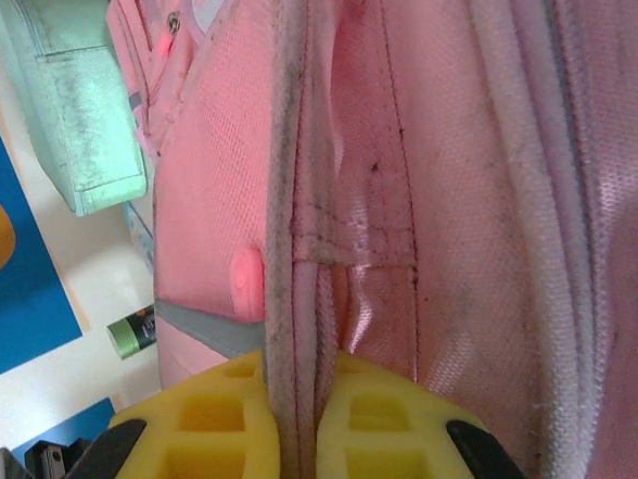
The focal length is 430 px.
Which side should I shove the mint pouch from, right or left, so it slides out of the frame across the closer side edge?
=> right
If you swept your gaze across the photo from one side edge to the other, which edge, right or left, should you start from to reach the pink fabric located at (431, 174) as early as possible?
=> right
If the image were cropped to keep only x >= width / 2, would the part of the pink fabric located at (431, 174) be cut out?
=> no
